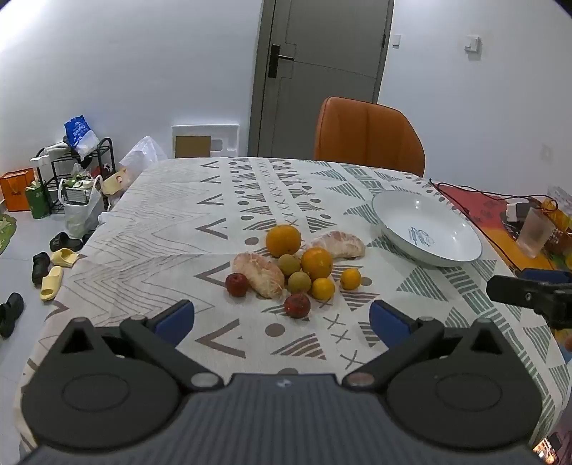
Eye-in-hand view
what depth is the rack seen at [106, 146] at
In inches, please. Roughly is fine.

58

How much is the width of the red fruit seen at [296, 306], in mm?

25

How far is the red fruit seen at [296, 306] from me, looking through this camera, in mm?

249

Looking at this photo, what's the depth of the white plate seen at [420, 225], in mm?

437

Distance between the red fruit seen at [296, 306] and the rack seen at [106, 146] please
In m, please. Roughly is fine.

1.90

